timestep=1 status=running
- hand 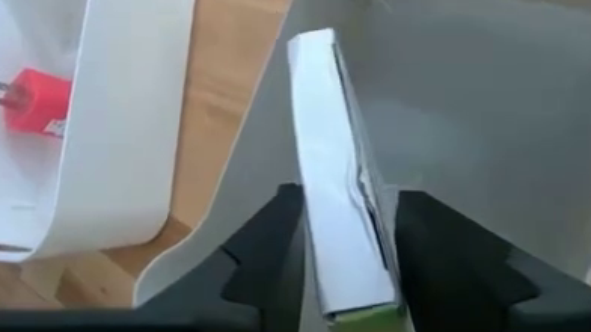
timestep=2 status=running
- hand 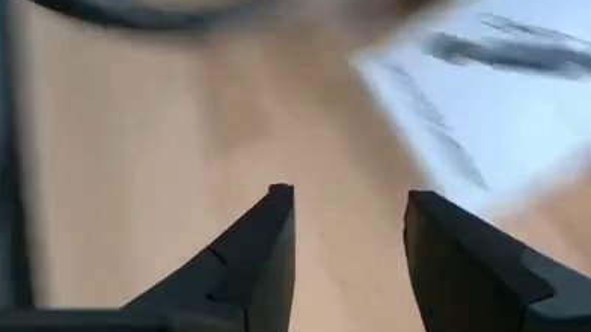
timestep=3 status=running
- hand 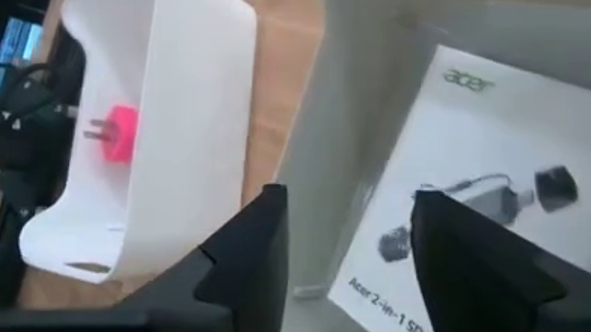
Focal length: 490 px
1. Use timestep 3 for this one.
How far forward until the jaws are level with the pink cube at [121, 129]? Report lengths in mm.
approx. 229 millimeters
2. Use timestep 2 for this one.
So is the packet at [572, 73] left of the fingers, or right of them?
right
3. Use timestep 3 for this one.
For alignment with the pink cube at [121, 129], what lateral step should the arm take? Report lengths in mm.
145 millimeters to the left
